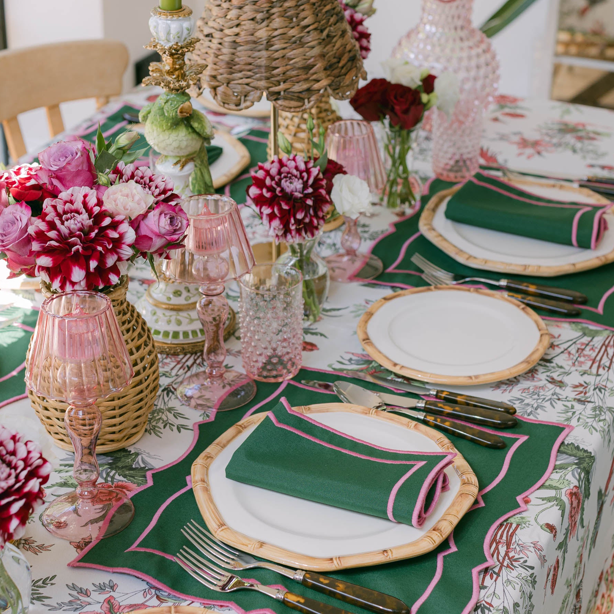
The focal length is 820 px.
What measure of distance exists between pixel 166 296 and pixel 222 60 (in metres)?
0.34

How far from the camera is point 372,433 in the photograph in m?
0.96

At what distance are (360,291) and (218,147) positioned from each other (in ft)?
1.76

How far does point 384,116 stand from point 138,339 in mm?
678

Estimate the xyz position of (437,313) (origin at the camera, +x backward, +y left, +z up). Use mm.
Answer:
(-1197, -190, -9)

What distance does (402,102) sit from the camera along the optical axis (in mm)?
1368

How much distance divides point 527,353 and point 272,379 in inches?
13.4

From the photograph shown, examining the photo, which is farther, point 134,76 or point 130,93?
point 134,76

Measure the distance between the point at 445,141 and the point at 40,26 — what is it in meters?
2.02

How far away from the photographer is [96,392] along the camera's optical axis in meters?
0.79

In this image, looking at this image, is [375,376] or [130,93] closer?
[375,376]

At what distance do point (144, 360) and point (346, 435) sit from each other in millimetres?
246

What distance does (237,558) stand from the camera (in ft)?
2.62

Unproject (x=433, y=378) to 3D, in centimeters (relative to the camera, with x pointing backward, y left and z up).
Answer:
(-105, -16, -9)

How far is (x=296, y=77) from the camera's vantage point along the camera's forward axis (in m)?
1.15

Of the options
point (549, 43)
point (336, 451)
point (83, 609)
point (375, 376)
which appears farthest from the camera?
point (549, 43)

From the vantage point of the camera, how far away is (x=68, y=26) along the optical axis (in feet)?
9.88

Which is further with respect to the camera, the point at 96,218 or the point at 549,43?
the point at 549,43

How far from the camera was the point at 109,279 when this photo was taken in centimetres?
83

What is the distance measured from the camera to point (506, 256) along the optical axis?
1.33 meters

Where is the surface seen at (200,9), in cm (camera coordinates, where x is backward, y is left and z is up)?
(-382, 50, 138)

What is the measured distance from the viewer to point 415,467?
853mm

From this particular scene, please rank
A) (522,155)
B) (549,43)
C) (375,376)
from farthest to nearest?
(549,43), (522,155), (375,376)
